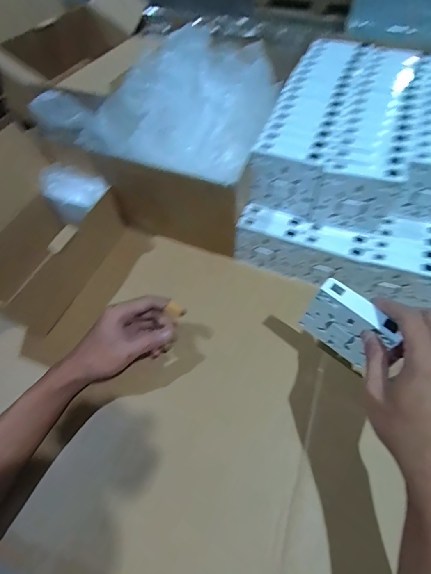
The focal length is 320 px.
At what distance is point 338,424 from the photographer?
1.299 feet

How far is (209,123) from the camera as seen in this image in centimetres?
46.6

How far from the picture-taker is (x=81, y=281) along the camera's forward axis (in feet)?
1.60

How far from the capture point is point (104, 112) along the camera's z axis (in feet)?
1.45

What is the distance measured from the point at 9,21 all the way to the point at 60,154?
0.29m

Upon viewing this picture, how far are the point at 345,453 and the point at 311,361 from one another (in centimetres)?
11.4

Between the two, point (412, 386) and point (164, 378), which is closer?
point (412, 386)

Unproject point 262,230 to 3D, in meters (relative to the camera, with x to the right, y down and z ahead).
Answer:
(0.064, -0.078, 0.436)

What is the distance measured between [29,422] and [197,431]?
19.2 centimetres

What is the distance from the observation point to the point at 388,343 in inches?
11.94

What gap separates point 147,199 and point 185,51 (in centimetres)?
22.1

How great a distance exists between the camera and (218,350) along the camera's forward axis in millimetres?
438

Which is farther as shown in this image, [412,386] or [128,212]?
[128,212]

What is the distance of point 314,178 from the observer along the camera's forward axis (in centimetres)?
37.5

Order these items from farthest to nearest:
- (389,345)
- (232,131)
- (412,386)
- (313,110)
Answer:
1. (232,131)
2. (313,110)
3. (389,345)
4. (412,386)

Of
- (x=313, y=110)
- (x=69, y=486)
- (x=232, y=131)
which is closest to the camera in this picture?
(x=69, y=486)

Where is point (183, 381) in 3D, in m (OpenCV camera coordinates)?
(-0.042, 0.126, 0.421)

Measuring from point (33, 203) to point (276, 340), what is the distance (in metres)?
0.40

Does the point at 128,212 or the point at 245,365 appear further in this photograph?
the point at 128,212

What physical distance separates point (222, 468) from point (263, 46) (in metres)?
0.63

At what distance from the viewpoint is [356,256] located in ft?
1.34

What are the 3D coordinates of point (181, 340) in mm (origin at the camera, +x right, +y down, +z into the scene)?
(-48, 75, 445)

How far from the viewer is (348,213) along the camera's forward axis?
1.315 feet
